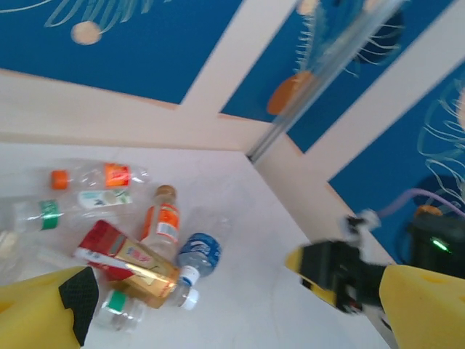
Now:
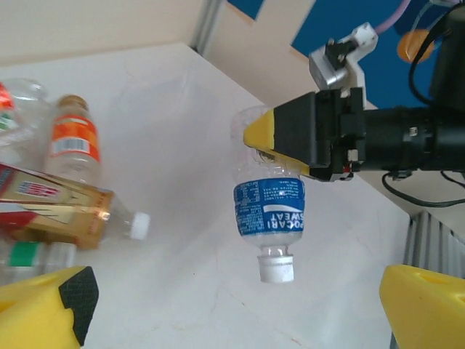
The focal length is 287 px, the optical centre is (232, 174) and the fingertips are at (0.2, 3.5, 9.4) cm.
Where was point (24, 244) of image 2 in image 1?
[118, 293]
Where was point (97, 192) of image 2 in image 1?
[172, 267]
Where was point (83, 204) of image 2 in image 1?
[161, 273]
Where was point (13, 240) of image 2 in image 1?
[113, 288]
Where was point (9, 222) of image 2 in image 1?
[114, 274]
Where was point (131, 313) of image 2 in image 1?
out of view
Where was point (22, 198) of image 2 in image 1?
[128, 259]
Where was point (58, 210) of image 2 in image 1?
[146, 274]
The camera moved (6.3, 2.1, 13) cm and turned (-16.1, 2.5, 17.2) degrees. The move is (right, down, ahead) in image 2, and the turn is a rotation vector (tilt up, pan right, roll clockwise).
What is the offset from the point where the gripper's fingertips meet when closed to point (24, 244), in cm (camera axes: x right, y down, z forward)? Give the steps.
Same point in image 1: (118, 293)
Lens distortion: small
Corrected for the turn = (118, 293) rotated by (16.1, -2.5, -17.2) degrees = (140, 236)
Disparity in x = 140 - 24 = 116 px
Pixels from centre = 140 - 232 = -92 px
Depth = (focal length * move right - pixels from centre * move ahead) / disparity = (287 * 6.3 - (-92) * 13) / 116 = (1808.1 - (-1196)) / 116 = 3004.1 / 116 = 25.9 cm
Right of the camera: about -19.1 cm
Down from the camera: about 6.5 cm
From the fingertips = (right, down, depth) - fingertips = (-19.1, 6.5, 25.9) - (0.2, 3.5, 9.4) = (-19.3, 3.0, 16.5) cm
Is that point where the fingertips would close? no
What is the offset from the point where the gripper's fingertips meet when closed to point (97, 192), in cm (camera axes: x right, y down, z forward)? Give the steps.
Same point in image 1: (172, 267)
Lens distortion: small
Corrected for the turn = (172, 267) rotated by (16.1, -2.5, -17.2) degrees = (180, 199)
Disparity in x = 180 - 97 = 83 px
Pixels from centre = 180 - 232 = -52 px
Depth = (focal length * move right - pixels from centre * move ahead) / disparity = (287 * 6.3 - (-52) * 13) / 83 = (1808.1 - (-676)) / 83 = 2484.1 / 83 = 29.9 cm
Right of the camera: about -14.3 cm
Down from the camera: about 1.9 cm
From the fingertips = (right, down, depth) - fingertips = (-14.3, 1.9, 29.9) - (0.2, 3.5, 9.4) = (-14.5, -1.6, 20.5) cm
Is that point where the fingertips would close? no
